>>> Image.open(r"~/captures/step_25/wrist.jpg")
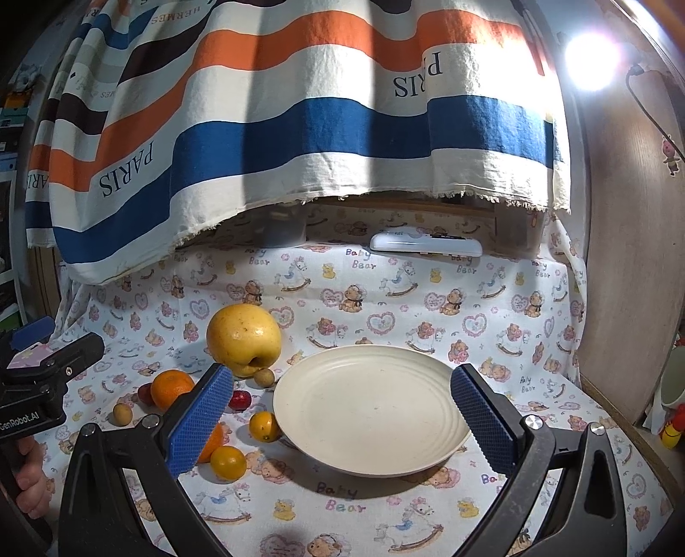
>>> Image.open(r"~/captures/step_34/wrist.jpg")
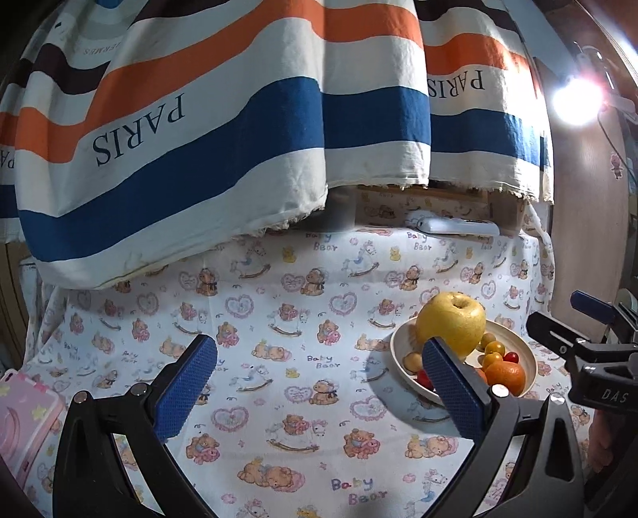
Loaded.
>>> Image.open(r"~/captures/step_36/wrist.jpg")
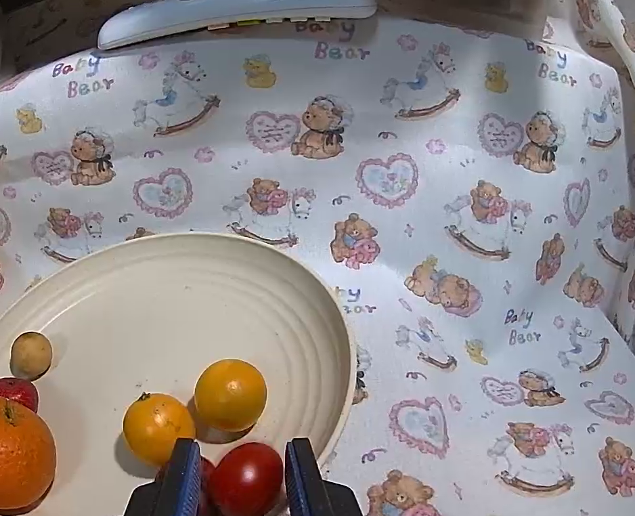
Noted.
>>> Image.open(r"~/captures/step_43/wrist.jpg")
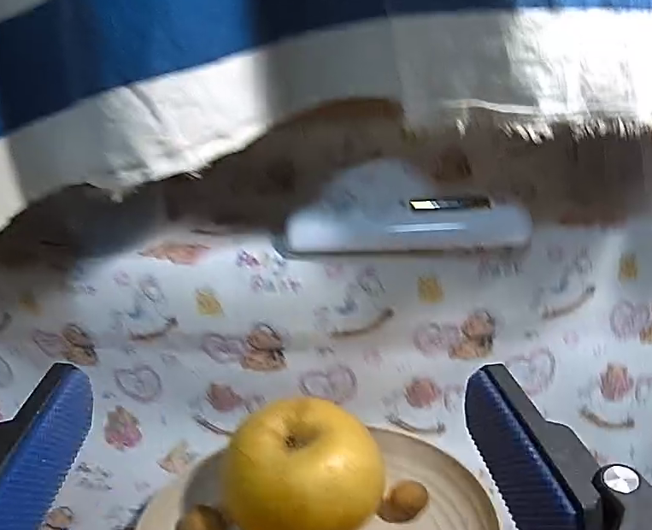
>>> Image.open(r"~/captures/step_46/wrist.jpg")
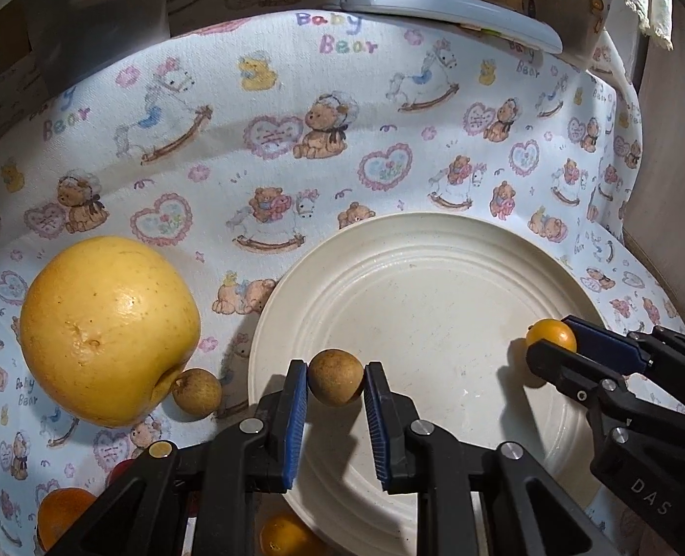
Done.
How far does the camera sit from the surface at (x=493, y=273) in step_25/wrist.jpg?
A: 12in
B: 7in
A: 12in
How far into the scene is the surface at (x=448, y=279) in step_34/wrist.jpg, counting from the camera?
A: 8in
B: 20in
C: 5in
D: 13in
D: 13in
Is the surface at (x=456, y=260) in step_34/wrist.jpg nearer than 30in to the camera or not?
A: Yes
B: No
A: Yes
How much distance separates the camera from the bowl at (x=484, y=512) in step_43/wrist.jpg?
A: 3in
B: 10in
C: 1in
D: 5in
B: 10in
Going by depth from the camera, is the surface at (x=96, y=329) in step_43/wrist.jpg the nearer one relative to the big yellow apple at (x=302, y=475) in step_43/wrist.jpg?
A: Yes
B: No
B: No
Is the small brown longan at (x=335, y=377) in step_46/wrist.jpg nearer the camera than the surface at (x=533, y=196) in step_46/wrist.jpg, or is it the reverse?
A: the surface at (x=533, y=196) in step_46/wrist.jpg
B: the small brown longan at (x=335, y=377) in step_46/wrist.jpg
B: the small brown longan at (x=335, y=377) in step_46/wrist.jpg
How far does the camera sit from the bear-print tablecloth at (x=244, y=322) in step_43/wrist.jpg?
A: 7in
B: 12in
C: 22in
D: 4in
B: 12in
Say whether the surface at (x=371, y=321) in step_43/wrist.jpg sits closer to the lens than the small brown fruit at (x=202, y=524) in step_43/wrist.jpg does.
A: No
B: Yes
A: No
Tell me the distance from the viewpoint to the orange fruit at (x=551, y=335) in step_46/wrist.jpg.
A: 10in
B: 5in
B: 5in
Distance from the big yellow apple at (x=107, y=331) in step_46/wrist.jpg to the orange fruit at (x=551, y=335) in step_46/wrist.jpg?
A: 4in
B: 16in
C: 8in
C: 8in
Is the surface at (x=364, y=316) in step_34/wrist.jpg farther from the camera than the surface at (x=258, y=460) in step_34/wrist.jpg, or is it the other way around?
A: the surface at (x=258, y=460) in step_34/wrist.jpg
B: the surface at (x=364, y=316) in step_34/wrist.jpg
B: the surface at (x=364, y=316) in step_34/wrist.jpg
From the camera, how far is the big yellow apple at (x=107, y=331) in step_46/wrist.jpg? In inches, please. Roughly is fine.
3in
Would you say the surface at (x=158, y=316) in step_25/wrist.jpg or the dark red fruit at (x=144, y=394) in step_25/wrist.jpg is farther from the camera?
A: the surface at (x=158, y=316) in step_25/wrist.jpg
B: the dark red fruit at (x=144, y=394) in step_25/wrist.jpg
A: the surface at (x=158, y=316) in step_25/wrist.jpg
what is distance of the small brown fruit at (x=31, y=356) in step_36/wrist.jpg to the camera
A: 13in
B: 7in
B: 7in
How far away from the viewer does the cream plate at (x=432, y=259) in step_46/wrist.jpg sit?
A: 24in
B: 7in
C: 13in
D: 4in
B: 7in
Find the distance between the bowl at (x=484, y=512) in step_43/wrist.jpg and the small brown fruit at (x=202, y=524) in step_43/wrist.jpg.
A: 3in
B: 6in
B: 6in
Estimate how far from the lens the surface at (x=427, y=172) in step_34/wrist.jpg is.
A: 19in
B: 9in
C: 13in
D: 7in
B: 9in
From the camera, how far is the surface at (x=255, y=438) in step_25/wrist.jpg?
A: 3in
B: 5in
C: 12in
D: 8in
D: 8in
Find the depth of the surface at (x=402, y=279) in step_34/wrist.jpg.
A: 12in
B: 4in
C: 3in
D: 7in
A: 12in
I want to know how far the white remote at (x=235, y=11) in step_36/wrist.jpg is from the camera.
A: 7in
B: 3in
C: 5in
A: 7in
